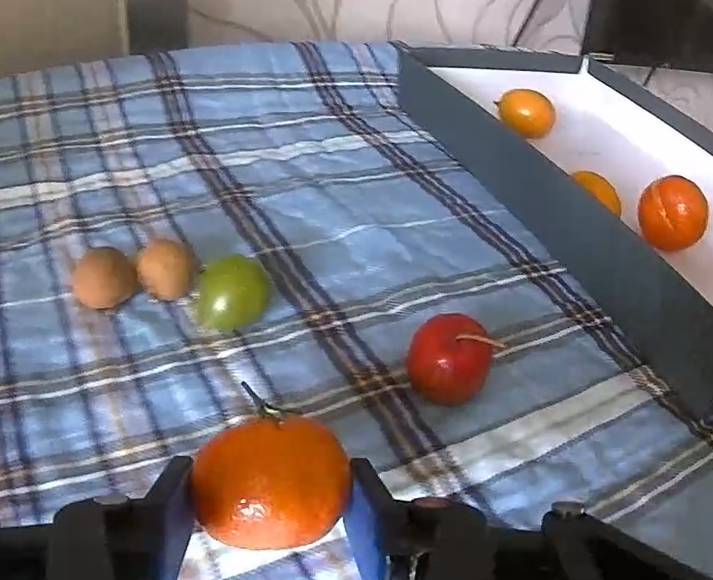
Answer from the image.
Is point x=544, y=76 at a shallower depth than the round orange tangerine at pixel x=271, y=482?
No.

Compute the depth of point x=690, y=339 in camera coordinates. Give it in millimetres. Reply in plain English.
In this image, the depth of point x=690, y=339 is roughly 213 millimetres.

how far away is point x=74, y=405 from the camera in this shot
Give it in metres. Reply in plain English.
The z-distance from the camera to point x=74, y=405 is 0.190 metres.

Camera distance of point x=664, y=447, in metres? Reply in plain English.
The camera is separated from point x=664, y=447 by 0.202 metres.

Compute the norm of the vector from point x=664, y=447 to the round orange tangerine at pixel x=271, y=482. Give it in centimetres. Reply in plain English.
Between point x=664, y=447 and the round orange tangerine at pixel x=271, y=482, the distance is 15.2 centimetres.

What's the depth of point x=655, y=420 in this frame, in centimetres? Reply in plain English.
The range from the camera to point x=655, y=420 is 21.3 centimetres.

